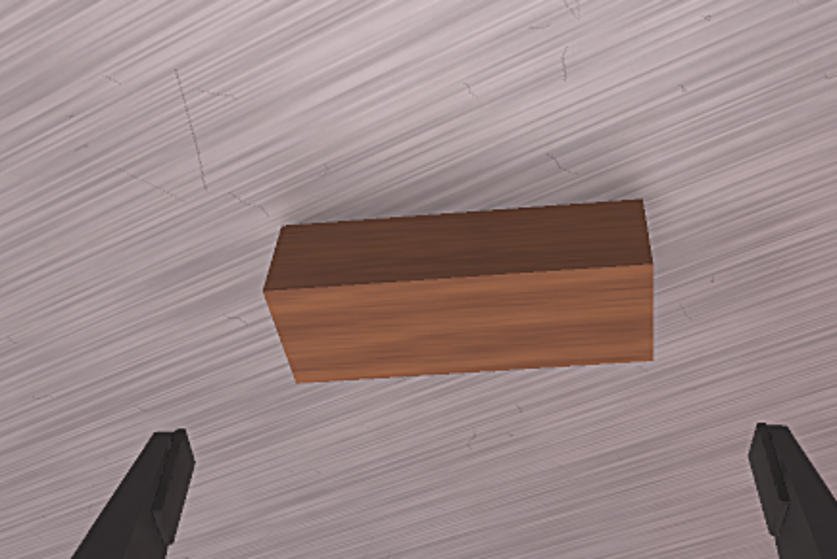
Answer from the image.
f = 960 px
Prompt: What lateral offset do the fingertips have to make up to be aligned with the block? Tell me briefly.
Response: Around 0.4 centimeters left.

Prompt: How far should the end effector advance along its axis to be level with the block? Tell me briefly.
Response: Around 8.0 centimeters forward.

